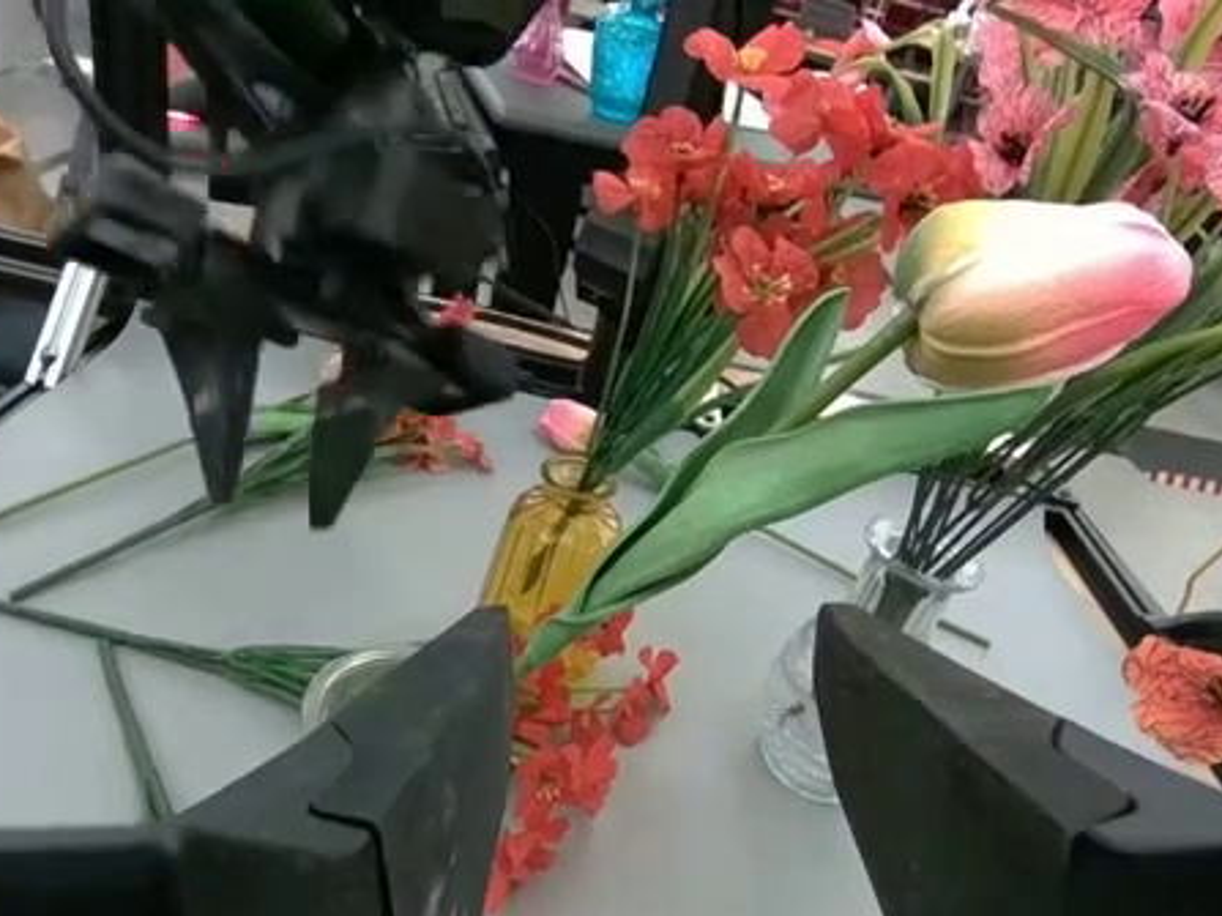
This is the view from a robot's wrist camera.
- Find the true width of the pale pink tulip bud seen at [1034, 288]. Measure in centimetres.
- The breadth of the pale pink tulip bud seen at [1034, 288] is about 3.0 cm.
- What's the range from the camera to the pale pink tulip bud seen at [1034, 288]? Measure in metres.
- Relative to the camera, the pale pink tulip bud seen at [1034, 288] sits at a depth of 0.138 m.
